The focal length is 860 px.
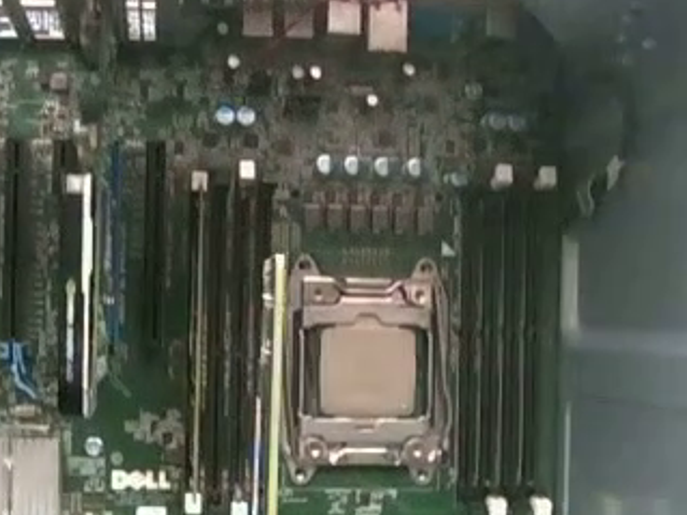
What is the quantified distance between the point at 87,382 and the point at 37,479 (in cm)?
8.0

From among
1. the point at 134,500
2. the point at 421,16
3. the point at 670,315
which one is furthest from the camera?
the point at 421,16

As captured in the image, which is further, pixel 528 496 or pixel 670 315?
pixel 528 496

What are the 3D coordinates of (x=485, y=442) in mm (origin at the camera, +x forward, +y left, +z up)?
(400, -64, -85)

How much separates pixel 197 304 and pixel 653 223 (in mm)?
185

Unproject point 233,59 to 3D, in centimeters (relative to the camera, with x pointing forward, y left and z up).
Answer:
(37.7, 4.8, 8.6)

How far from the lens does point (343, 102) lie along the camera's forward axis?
0.40 meters

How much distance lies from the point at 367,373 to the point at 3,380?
16.2 centimetres

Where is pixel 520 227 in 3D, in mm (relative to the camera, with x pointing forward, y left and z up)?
(412, -80, 13)

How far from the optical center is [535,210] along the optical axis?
0.41 m

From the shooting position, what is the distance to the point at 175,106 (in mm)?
383

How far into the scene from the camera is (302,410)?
0.38m

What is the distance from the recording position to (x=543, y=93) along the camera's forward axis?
0.42 meters

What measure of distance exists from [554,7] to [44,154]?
0.721 feet

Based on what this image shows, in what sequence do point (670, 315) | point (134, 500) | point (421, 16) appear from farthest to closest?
1. point (421, 16)
2. point (134, 500)
3. point (670, 315)

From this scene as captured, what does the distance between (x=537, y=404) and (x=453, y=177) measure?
111 mm

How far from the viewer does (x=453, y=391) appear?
1.316 feet

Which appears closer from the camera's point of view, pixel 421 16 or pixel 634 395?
pixel 634 395

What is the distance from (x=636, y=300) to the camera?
0.36m

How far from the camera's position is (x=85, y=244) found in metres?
0.30

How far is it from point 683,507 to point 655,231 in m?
0.10

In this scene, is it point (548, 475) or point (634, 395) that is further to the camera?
point (548, 475)

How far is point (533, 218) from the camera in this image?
0.41 metres
